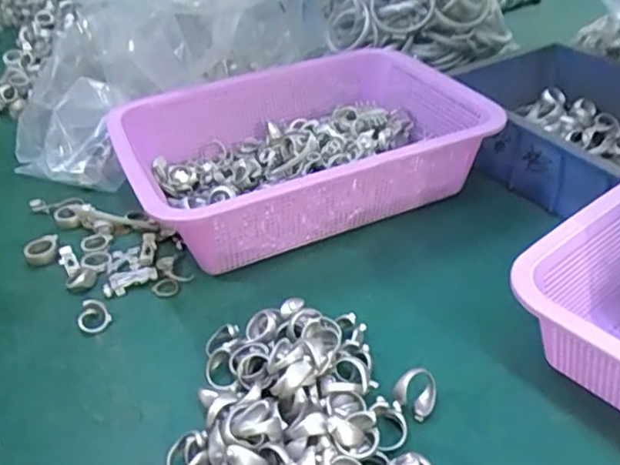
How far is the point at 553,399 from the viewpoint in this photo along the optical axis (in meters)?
0.367

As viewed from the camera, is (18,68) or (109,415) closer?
(109,415)

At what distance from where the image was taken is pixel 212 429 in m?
0.340

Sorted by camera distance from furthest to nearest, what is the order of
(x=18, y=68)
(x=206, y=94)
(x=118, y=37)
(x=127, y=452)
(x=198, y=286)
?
(x=18, y=68), (x=118, y=37), (x=206, y=94), (x=198, y=286), (x=127, y=452)

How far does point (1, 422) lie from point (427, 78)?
1.449 ft

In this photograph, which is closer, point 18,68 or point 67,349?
point 67,349

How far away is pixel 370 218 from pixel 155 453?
255 mm

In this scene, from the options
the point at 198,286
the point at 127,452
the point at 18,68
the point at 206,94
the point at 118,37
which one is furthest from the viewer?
the point at 18,68

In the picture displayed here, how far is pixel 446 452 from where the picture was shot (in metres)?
0.341

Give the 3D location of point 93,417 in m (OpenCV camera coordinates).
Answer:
(-0.134, 0.115, 0.379)

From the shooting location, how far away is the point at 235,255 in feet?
1.532

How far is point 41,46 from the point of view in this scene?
2.517 feet

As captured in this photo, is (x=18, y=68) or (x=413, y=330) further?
(x=18, y=68)

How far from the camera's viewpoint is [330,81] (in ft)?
2.146

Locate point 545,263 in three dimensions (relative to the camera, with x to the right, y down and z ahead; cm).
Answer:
(14.2, 1.9, 36.1)

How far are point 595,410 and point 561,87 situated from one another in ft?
1.339

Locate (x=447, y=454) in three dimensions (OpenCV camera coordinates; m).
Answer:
(0.078, 0.125, 0.340)

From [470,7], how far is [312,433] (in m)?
0.536

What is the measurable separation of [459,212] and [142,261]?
27.5 centimetres

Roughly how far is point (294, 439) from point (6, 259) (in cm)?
32.1

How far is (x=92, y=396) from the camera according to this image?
1.290 ft

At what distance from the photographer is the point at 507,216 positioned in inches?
20.43

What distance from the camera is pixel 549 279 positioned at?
0.366 m
